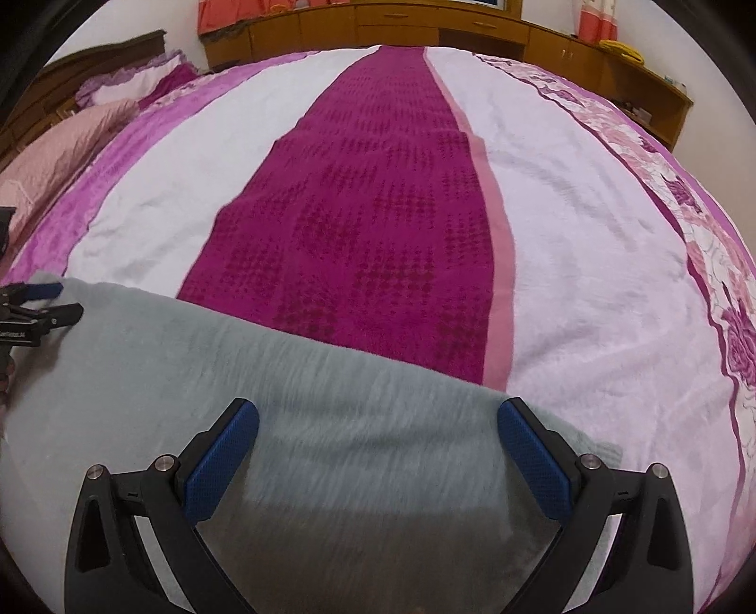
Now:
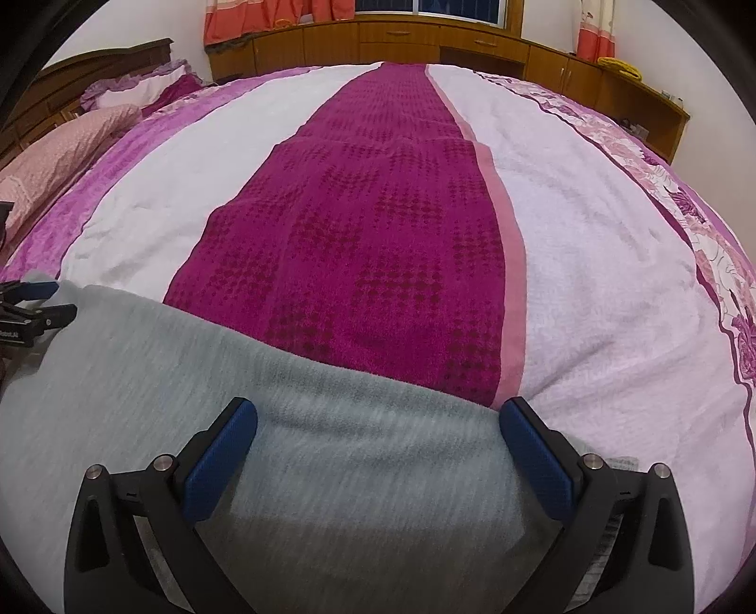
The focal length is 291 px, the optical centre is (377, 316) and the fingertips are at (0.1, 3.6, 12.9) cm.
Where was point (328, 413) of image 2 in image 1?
[330, 395]
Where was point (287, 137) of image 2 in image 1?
[287, 131]
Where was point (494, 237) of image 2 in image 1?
[484, 229]
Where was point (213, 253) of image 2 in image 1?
[223, 250]
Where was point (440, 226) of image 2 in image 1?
[433, 220]
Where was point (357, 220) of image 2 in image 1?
[357, 215]
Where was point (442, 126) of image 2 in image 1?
[438, 116]
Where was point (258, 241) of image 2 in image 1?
[265, 236]
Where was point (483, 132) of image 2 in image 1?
[479, 122]
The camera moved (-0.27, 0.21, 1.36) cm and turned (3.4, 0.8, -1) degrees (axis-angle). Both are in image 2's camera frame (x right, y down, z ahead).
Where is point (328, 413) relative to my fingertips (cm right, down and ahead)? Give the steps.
Same point in image 1: (330, 395)
Lens distortion: small
Without the rotation = (330, 395) rotated by (-3.4, -0.8, 1) degrees = (323, 413)
Shift in x = 323 − 328 = -5 px, too small to triangulate
Depth ≈ 8.9 cm
Right of the camera ≈ -1.6 cm
Down from the camera ≈ 3.1 cm
From the fingertips = (right, down, depth) − fingertips = (-1.6, 3.1, 8.9) − (0.1, 3.6, 12.9) = (-1.7, -0.5, -4.0) cm
Would closing now pinch that exact spot? maybe
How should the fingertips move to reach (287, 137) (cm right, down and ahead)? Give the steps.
Same point in image 1: (287, 131)
Lens distortion: too large to triangulate
Depth ≈ 24.4 cm
Right of the camera ≈ -9.1 cm
Down from the camera ≈ -18.2 cm
From the fingertips = (right, down, depth) − fingertips = (-9.1, -18.2, 24.4) − (0.1, 3.6, 12.9) = (-9.2, -21.8, 11.5) cm
Would closing now pinch that exact spot? no
